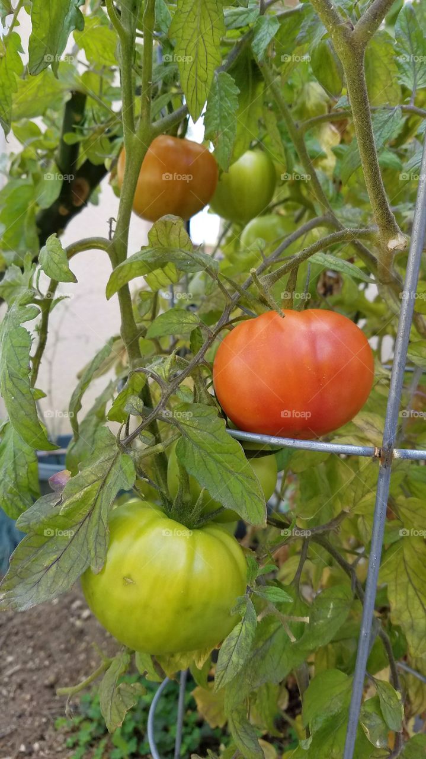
Measured in 3D, the distance from the large green tomato at column 166, row 582 to the ripe red tomato at column 293, row 373 is 4.9 in.
Width-wise, the large green tomato at column 166, row 582 comes in at 3.1 in.
The estimated width of the ripe red tomato at column 293, row 373 is 3.3 in.
